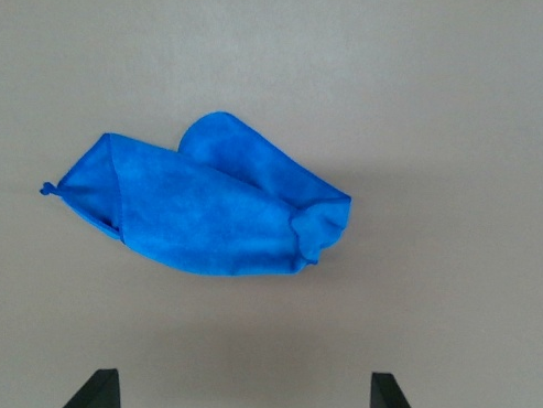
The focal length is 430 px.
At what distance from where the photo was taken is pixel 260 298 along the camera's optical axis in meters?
0.483

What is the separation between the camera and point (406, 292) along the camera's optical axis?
482 millimetres

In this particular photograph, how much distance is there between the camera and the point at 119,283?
18.82 inches

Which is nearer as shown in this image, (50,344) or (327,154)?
(327,154)

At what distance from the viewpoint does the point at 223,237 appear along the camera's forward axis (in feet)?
1.510

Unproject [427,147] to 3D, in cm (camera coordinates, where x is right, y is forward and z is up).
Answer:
(16.4, 44.6, 5.9)

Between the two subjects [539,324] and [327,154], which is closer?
[327,154]

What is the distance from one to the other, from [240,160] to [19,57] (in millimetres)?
238

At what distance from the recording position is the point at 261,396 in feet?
1.670

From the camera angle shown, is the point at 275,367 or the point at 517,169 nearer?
the point at 517,169

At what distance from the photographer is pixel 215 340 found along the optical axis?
1.618 feet

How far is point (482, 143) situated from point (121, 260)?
409 mm

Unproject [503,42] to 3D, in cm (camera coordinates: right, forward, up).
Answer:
(23.0, 42.4, 15.9)

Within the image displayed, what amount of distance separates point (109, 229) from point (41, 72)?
0.554 feet

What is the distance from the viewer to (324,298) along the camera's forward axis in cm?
48.3

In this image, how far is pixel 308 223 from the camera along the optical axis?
430 mm

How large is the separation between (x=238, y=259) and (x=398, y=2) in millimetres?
304

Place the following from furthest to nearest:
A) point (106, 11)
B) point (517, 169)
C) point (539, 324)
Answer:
point (539, 324)
point (517, 169)
point (106, 11)

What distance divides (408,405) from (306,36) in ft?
1.230

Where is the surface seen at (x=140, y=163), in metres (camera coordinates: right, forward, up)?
(-0.132, 0.434, 0.040)

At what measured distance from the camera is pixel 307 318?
488 millimetres

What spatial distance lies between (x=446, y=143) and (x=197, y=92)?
26.2cm

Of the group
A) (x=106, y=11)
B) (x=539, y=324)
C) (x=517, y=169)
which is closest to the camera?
(x=106, y=11)
